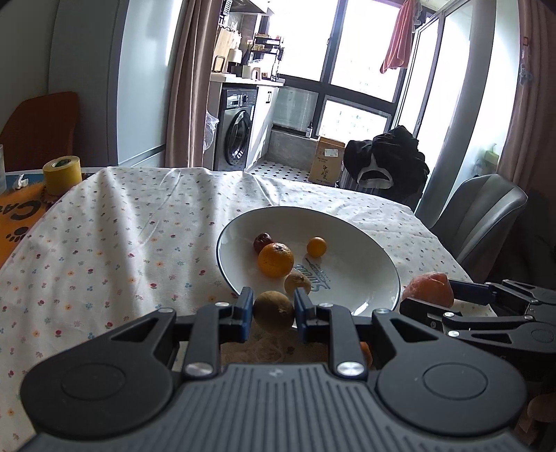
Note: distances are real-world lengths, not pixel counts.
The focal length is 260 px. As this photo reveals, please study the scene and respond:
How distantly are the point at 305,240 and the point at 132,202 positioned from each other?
27.2cm

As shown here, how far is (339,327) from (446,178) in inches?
53.39

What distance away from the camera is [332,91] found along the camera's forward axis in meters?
2.404

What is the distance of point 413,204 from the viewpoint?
4.042ft

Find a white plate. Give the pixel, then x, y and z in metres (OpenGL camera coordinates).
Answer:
[365, 296], at (0.102, -0.073, -0.273)

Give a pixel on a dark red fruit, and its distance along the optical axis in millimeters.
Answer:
[263,241], 299 millimeters

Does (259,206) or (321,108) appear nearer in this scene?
(259,206)

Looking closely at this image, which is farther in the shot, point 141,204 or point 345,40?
point 345,40

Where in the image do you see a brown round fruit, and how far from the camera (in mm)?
[274,310], 123 mm

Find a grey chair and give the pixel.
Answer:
[480,216]

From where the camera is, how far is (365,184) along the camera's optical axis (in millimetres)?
1205

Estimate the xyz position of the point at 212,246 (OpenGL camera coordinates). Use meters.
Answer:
(-0.074, -0.017, -0.303)

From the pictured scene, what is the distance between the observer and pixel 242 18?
81.71 inches

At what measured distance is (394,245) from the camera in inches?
15.59

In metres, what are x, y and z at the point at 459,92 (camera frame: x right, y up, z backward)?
(0.924, 0.698, -0.904)

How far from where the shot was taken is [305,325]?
0.097 metres

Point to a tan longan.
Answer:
(298,282)

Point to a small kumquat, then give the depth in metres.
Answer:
(316, 247), 0.318 metres

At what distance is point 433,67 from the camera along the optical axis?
1.344 meters

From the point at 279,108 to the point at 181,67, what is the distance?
1.954m

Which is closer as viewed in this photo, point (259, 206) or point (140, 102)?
point (259, 206)

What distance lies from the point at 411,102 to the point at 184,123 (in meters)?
1.953

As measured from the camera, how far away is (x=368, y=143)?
1244 mm
